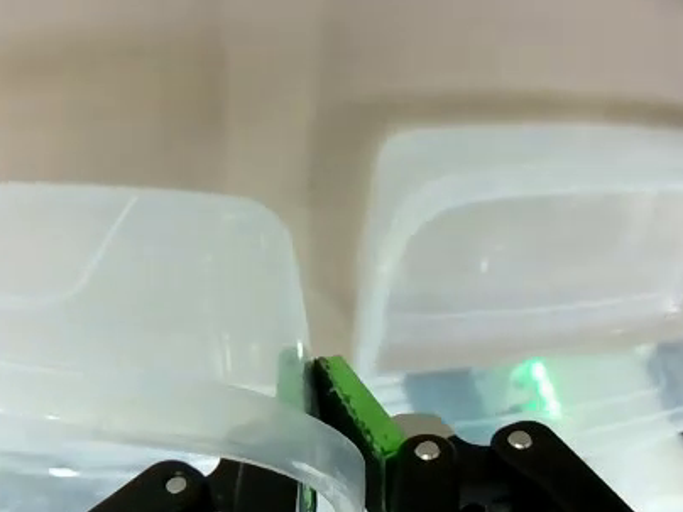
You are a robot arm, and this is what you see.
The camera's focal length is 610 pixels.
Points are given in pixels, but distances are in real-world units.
distance between point (32, 186) and point (565, 205):
321 millimeters
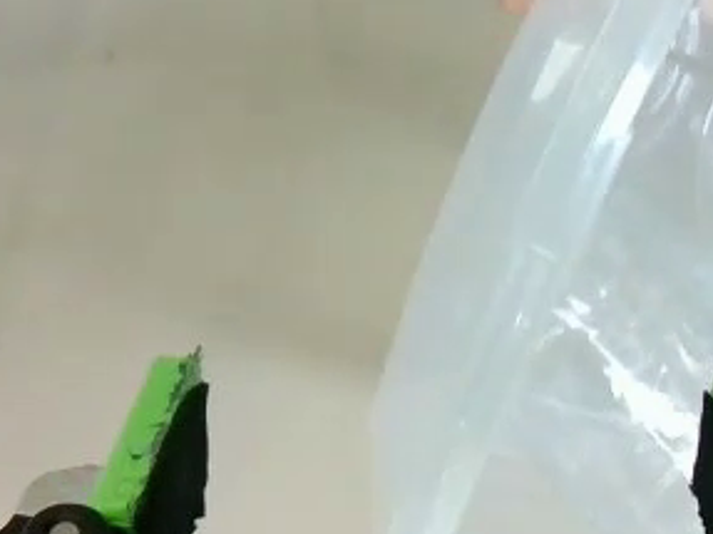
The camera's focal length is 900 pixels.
distance between point (115, 26) and point (304, 88):
73 millimeters
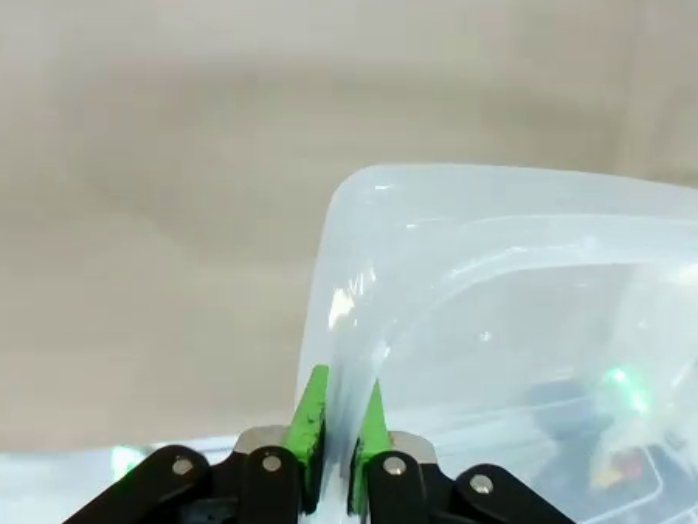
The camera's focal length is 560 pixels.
distance between point (458, 87) and point (31, 386):
314 millimeters
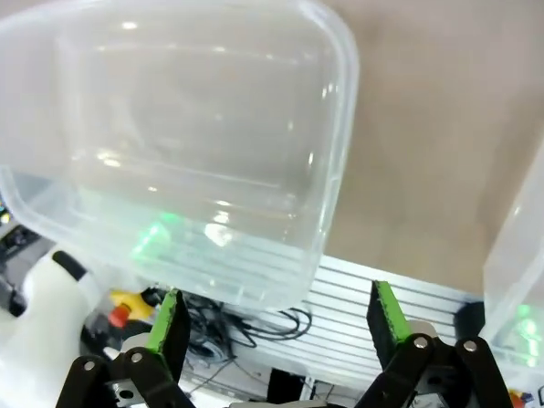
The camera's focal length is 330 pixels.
distance between point (228, 144) and point (461, 315):
465 millimeters
